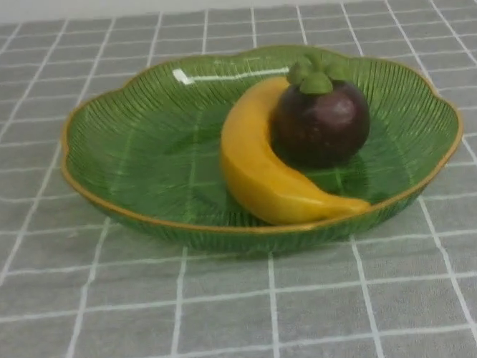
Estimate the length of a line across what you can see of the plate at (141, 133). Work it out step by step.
Physical size ≈ 23.6 cm
Edges: (62, 163), (460, 136)
Size in pixels = √((460 − 62)² + (163 − 136)²) = 399 px
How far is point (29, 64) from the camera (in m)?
0.622
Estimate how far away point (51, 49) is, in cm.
65.3
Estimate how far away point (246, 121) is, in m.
0.416
